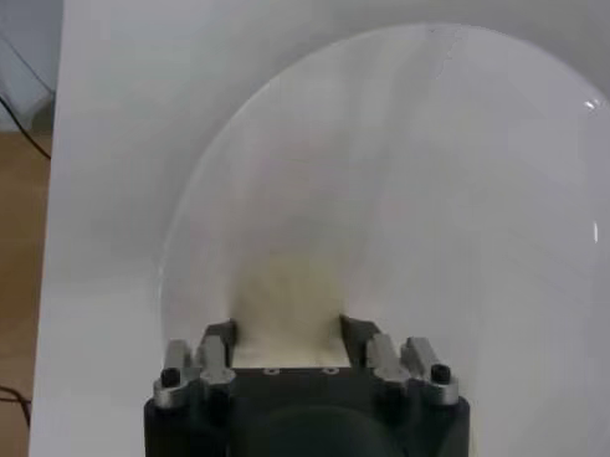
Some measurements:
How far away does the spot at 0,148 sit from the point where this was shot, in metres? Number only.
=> 0.878
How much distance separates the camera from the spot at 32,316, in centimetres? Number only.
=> 93.1
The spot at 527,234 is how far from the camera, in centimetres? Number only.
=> 27.2
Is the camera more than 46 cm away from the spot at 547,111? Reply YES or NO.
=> NO.
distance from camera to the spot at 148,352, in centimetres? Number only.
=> 23.4
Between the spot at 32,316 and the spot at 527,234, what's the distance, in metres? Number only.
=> 1.058
